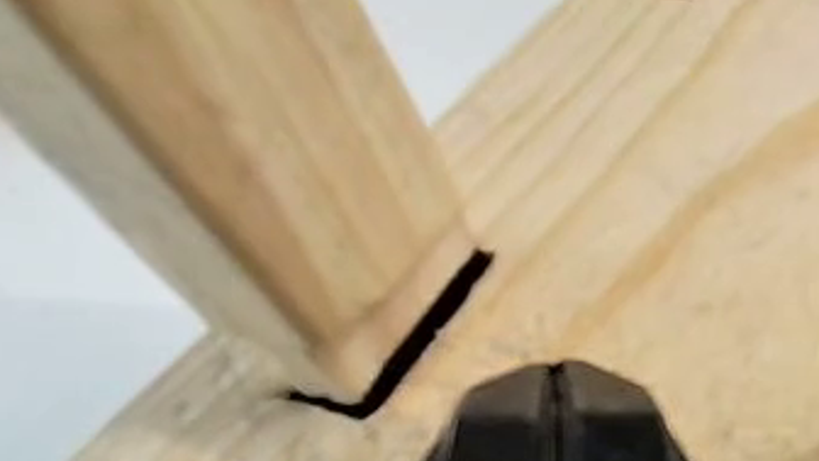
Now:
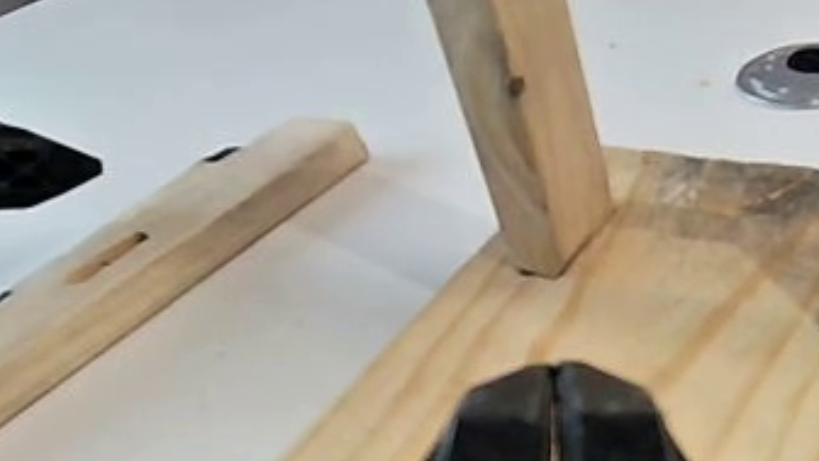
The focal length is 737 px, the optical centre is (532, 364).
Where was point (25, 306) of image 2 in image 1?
out of view
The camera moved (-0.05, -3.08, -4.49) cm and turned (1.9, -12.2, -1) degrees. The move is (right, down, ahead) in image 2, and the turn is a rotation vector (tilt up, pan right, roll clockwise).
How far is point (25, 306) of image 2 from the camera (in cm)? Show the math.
Match in image 1: out of view, so can't triangulate
Estimated depth ≈ 26.4 cm
